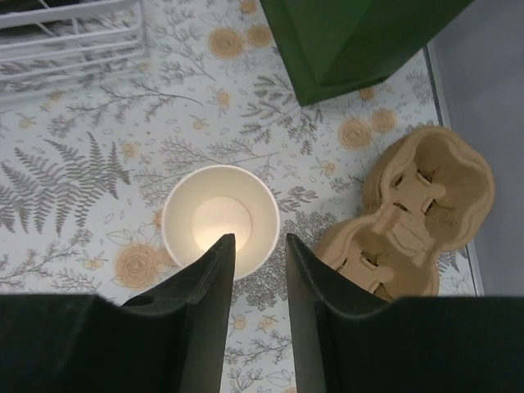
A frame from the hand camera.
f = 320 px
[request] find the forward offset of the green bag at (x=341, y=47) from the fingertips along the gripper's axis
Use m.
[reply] 0.173 meters.
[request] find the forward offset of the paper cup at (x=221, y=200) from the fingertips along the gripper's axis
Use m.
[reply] 0.134 meters.
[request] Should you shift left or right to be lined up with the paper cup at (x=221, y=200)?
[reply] Left.
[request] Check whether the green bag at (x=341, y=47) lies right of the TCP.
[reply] Yes.
